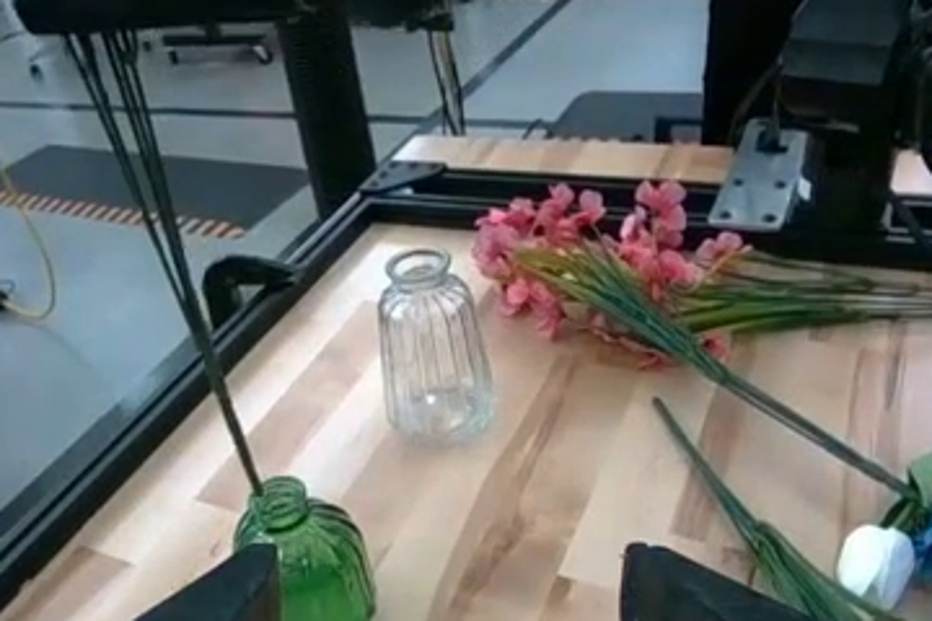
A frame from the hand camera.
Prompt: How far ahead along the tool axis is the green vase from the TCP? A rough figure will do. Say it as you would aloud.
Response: twenty-four centimetres

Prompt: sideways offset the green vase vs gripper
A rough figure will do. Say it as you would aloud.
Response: left: four centimetres

